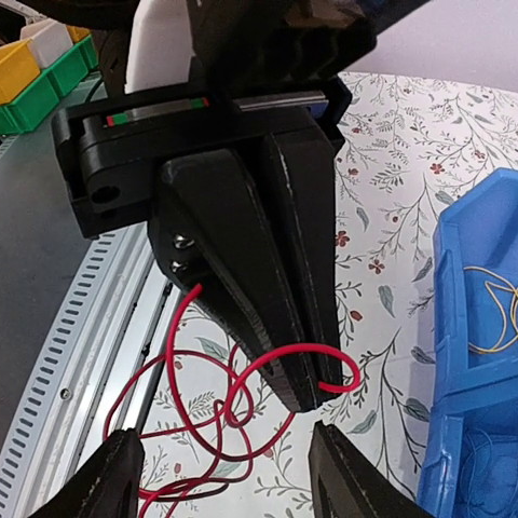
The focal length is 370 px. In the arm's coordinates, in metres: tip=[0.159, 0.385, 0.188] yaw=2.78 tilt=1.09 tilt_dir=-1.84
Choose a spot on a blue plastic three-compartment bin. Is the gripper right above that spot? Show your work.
Blue plastic three-compartment bin: at (493, 453)
Going straight down, the gripper lands at: (269, 473)
Offset right in the picture: about 0.174 m
Offset up in the picture: about -0.018 m, after correcting for the viewing angle (in raw pixels, the point is above the landing spot)
Picture right, in the arm's axes = (cos(yaw), sin(yaw)) = (cos(2.78), sin(2.78)) = (-0.935, 0.354)
Picture up, in the arm's axes = (-sin(yaw), cos(yaw)) = (-0.354, -0.935)
Move = offset right * picture right + offset up * picture up = 0.174 * (-0.935, 0.354) + (-0.018) * (-0.354, -0.935) = (-0.156, 0.078) m
Goal = tip + move = (0.159, 0.385) + (-0.156, 0.078) = (0.003, 0.463) m
Length of the move = sqrt((-0.156)^2 + 0.078^2) = 0.174 m
Lined up (within 0.02 m)? 0.174 >= 0.02, so no
